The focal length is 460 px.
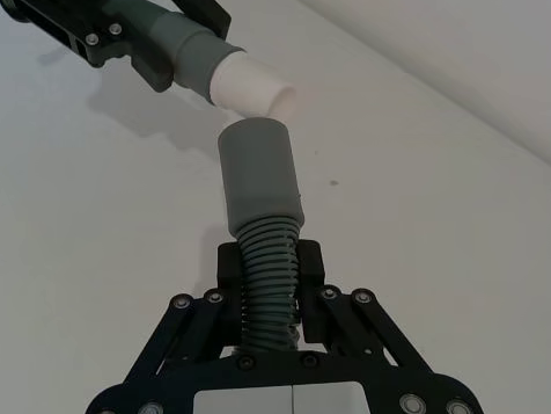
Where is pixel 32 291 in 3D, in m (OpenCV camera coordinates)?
(-0.127, 0.044, 0.231)

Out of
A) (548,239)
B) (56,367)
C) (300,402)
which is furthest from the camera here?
(548,239)

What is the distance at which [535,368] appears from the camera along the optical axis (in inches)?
9.75

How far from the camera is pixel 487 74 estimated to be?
331 millimetres

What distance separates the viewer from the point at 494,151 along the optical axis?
336mm

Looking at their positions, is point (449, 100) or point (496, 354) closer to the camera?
point (496, 354)

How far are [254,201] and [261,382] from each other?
68 mm

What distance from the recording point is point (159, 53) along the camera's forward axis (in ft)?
0.566

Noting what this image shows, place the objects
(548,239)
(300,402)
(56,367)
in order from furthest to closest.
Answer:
1. (548,239)
2. (56,367)
3. (300,402)

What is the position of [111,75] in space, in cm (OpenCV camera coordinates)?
(-11.4, -9.1, 31.0)

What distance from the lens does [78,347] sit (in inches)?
8.71

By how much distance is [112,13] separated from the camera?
0.173m

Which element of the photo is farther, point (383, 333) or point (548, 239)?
point (548, 239)

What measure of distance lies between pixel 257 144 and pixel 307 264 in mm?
46

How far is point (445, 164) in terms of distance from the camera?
1.062 ft

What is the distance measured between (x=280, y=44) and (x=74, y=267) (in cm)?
23.5

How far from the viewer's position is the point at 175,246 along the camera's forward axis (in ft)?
0.842

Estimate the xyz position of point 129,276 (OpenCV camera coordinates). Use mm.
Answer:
(-80, 38, 245)

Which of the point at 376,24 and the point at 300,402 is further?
the point at 376,24

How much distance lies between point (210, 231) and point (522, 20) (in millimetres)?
239

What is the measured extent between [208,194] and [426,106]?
0.186 metres

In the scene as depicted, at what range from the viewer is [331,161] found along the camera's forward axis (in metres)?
0.310

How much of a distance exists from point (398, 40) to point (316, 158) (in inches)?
5.17
